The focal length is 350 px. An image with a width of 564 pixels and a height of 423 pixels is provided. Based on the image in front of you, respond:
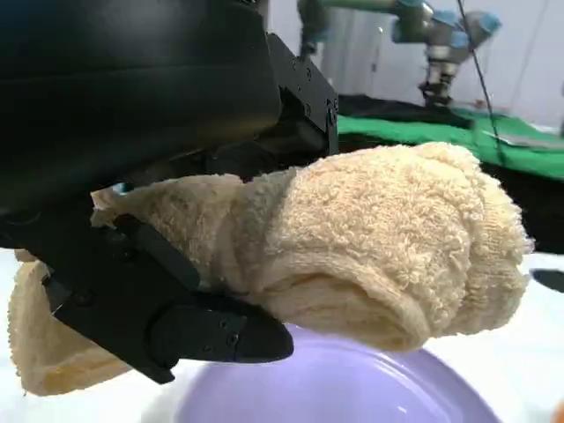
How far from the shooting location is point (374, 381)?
0.260 metres

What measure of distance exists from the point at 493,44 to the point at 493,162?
44.64 inches

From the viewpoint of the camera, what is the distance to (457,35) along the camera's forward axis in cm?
105.8

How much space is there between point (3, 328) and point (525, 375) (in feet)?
1.443

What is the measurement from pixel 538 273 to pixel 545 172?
1.205ft

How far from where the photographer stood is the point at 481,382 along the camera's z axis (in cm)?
27.2

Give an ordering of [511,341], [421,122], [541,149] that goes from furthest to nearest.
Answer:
[421,122] > [541,149] > [511,341]

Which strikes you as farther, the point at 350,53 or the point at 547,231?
the point at 350,53

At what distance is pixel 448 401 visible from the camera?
0.239m

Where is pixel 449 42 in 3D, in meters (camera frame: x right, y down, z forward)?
(0.495, -0.519, 1.043)

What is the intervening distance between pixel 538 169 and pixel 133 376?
80.1cm

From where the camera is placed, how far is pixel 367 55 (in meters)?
1.755

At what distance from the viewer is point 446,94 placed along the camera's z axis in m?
1.147

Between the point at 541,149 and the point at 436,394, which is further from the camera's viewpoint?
the point at 541,149

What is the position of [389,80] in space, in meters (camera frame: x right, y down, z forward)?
(0.527, -0.679, 1.765)

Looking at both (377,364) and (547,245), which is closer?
(377,364)

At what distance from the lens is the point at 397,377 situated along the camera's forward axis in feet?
0.864

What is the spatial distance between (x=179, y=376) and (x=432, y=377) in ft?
0.619

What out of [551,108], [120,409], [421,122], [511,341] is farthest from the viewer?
[551,108]

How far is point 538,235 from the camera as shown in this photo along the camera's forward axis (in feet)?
2.501

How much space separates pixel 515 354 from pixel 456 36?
105.1cm

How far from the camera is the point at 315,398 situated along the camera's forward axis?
0.244 metres

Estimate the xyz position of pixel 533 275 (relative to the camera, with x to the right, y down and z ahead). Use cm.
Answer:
(31.3, 8.0, 43.5)
